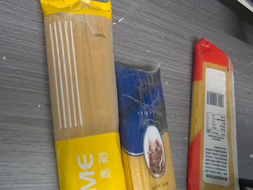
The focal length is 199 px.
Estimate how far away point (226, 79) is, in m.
0.33
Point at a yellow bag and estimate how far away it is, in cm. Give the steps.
Position in the image: (84, 113)
Edge pixels: (54, 139), (119, 133)
Apparent size = sqrt((119 - 54)^2 + (139 - 133)^2) = 65 px
Actual size ≈ 6.6 cm
Distance = focal length * actual size / apparent size = 199 * 6.6 / 65 = 20.2 cm
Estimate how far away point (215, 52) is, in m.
0.33
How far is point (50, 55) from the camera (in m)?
0.22
